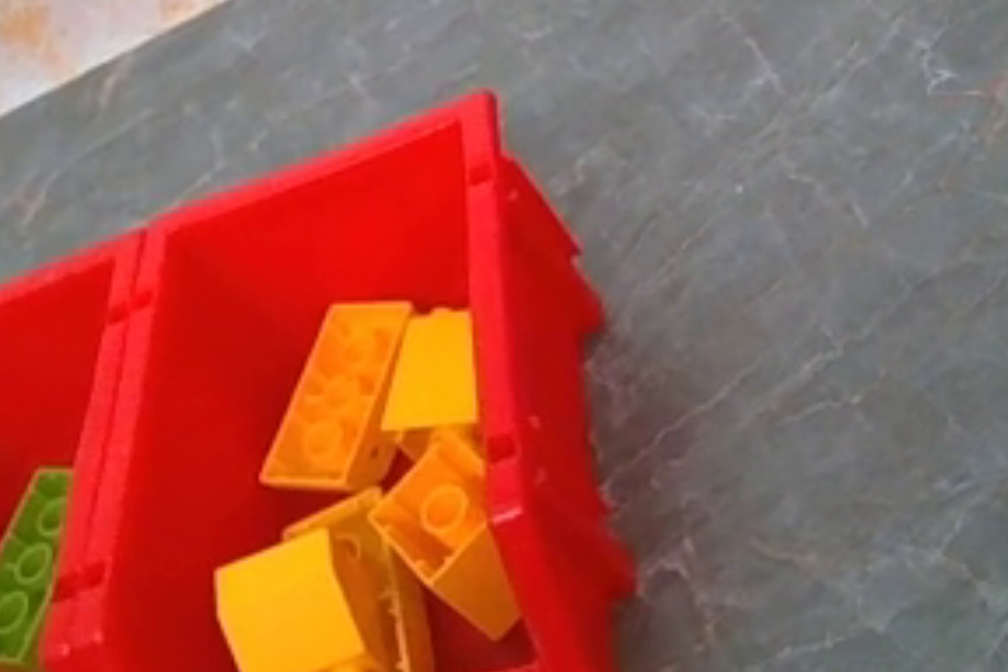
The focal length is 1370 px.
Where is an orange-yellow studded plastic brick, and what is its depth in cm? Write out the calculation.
Pixel: (330, 446)
Opposite edges: (315, 489), (394, 302)
Apparent size = √((394 - 315)² + (489 - 302)²) = 203 px
True size ≈ 6.3 cm
Distance from the camera = focal length · true size / apparent size = 1370 · 6.3 / 203 = 42.5 cm
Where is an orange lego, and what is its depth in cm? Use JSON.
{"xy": [432, 390], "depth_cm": 39.3}
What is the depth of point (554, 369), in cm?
38.1
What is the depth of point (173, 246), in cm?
41.6
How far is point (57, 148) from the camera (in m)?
0.631
